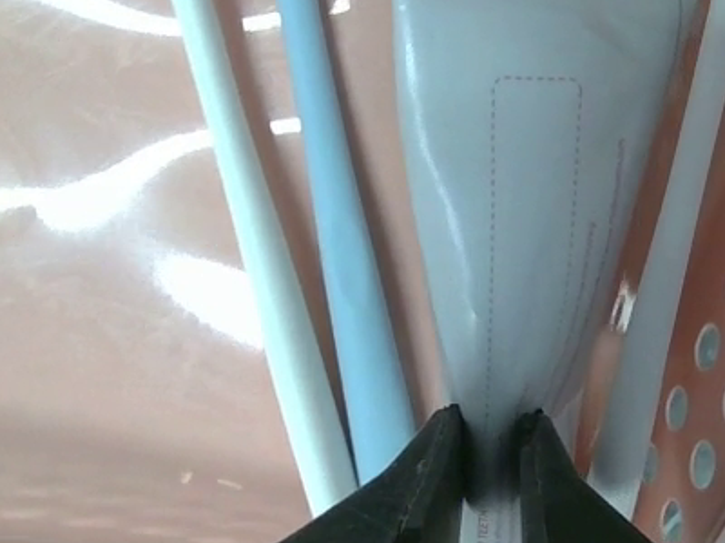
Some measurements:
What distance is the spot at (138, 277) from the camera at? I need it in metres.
0.163 m
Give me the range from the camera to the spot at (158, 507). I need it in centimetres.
19.4 cm
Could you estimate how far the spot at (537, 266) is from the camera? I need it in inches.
5.1 in
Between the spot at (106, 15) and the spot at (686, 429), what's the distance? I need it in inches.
4.8 in
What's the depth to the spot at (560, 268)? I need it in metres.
0.130 m
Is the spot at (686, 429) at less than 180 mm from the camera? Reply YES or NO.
YES
